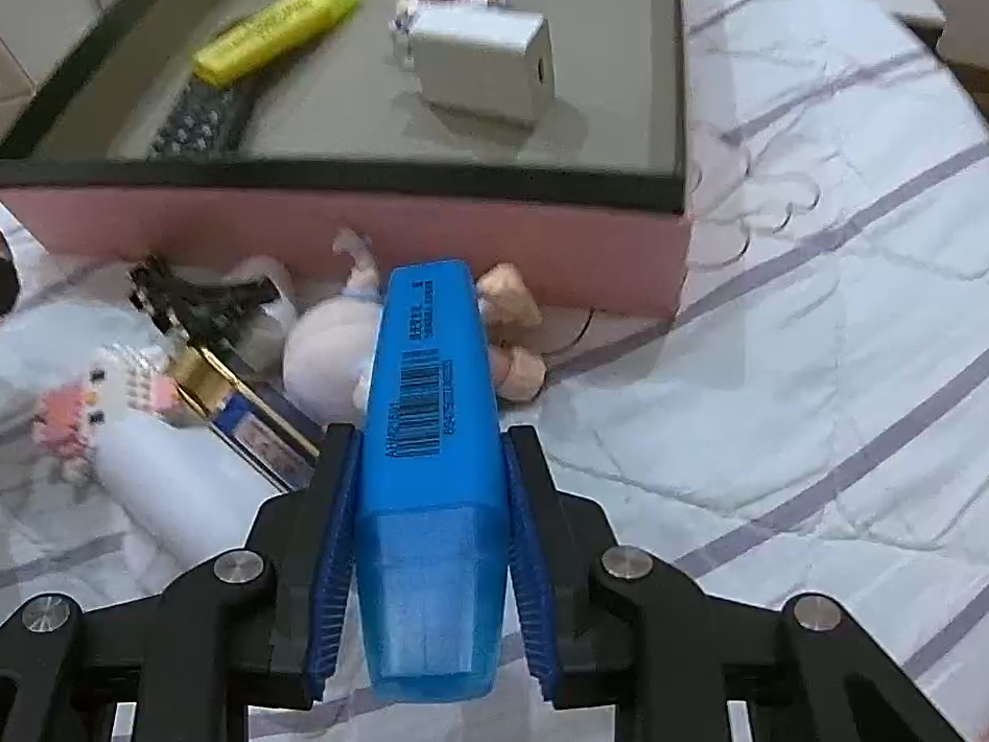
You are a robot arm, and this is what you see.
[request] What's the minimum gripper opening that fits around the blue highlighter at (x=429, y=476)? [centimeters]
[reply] 2.4cm wide.
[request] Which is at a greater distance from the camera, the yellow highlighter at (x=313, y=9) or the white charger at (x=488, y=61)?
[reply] The yellow highlighter is more distant.
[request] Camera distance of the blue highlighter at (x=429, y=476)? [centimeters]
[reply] 10.1cm, roughly.
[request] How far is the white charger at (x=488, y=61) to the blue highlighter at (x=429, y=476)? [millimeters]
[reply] Roughly 169mm.
